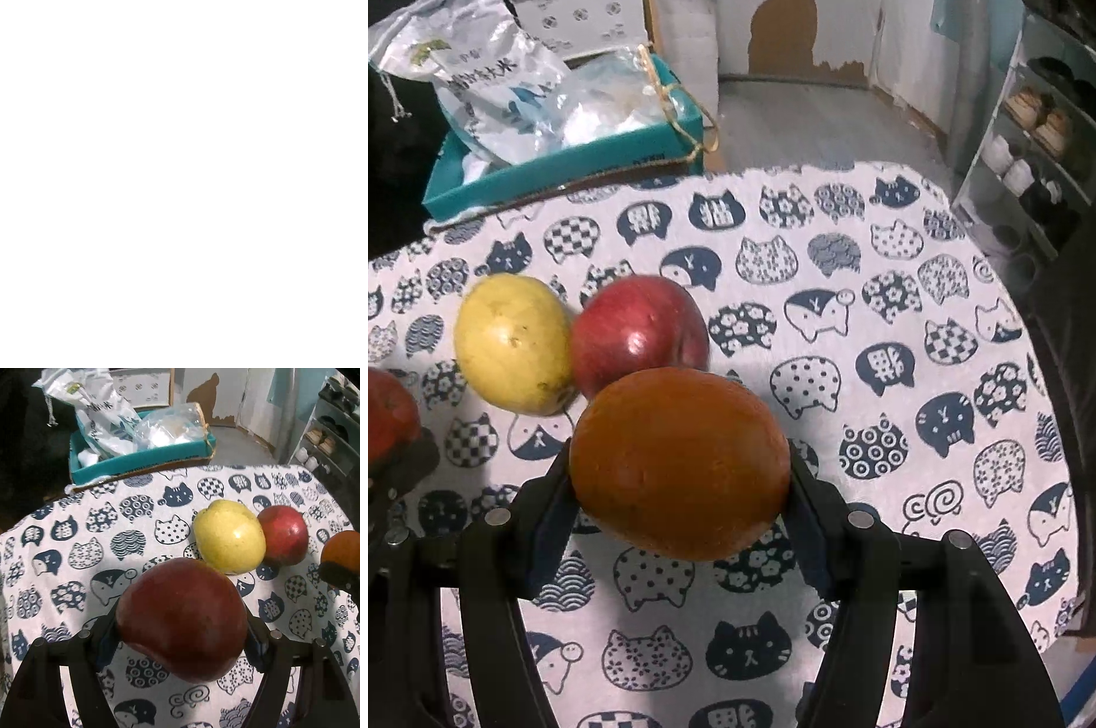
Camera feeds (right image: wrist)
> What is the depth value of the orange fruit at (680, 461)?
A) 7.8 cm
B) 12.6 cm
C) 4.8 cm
A
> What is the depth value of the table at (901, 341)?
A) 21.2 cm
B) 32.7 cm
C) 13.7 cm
A
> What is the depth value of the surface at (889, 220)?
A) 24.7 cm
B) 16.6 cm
A
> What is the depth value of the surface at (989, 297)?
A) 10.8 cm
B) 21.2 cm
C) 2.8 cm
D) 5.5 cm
B
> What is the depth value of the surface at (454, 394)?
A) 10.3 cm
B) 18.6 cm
B
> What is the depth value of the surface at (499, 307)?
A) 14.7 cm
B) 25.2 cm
A
